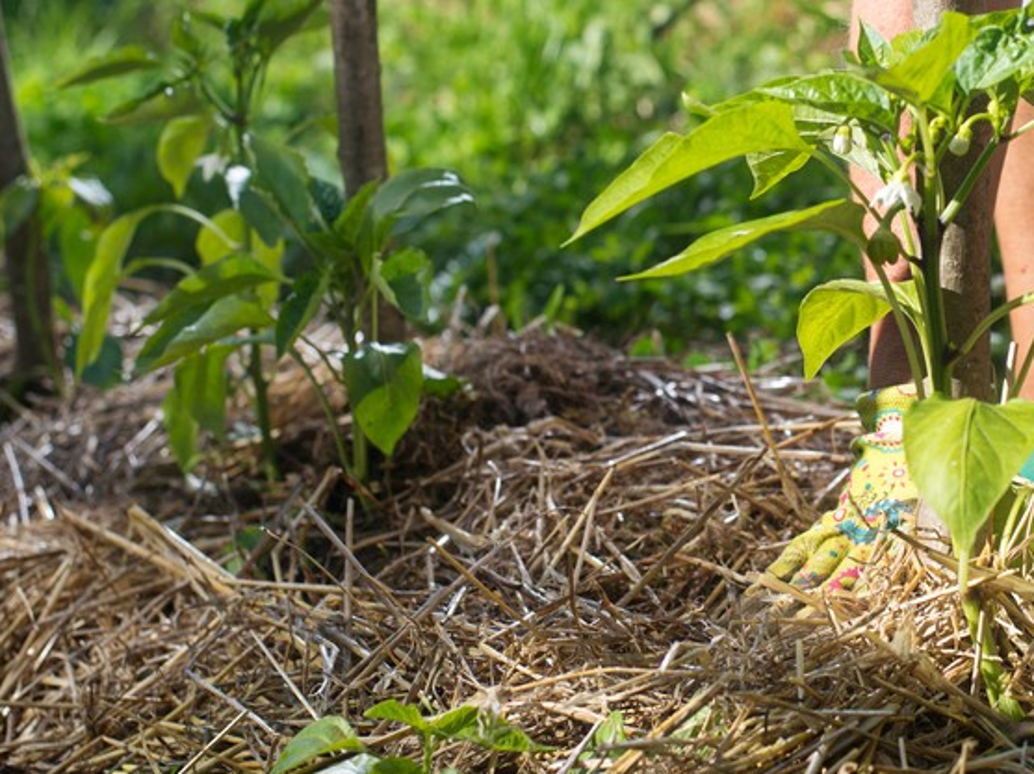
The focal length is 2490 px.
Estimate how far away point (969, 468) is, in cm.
118.6
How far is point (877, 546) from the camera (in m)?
1.413
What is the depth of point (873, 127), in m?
1.302
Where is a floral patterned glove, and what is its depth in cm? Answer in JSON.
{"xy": [858, 502], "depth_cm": 143.8}
